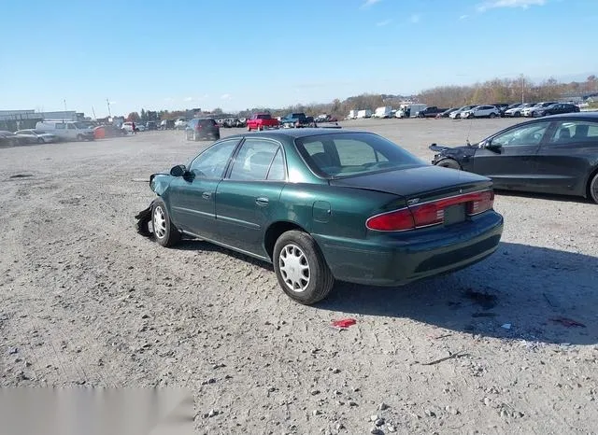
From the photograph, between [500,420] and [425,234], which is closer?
[500,420]

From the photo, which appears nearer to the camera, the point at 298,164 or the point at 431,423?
the point at 431,423

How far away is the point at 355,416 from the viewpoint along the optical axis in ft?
9.57

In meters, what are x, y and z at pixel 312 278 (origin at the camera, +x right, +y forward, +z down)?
(0.12, 4.38, 0.54)

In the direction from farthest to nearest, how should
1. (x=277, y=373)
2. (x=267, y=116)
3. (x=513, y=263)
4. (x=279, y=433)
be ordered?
(x=267, y=116), (x=513, y=263), (x=277, y=373), (x=279, y=433)

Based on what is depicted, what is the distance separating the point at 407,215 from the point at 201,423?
213cm

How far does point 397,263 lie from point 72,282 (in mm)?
3650

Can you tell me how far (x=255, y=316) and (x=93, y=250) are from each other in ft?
11.2

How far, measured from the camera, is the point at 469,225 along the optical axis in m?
4.37

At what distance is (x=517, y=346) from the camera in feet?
12.0

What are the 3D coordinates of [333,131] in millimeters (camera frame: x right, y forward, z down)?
(370, 5422, -938)

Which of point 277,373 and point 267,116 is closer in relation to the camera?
point 277,373

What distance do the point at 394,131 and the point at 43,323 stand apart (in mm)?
36740

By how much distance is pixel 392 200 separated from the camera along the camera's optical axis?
391 cm

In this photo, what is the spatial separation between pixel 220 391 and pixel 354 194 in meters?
1.84

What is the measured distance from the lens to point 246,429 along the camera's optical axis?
111 inches

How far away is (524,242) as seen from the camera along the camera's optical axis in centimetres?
631

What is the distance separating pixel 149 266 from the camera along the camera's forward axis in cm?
599

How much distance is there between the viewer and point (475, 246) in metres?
4.31

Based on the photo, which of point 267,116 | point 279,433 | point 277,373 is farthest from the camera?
point 267,116

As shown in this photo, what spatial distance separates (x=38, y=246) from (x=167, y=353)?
14.3 feet

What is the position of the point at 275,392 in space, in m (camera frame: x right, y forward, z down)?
(-0.15, 3.21, 1.12)

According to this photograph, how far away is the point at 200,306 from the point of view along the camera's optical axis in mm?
4684
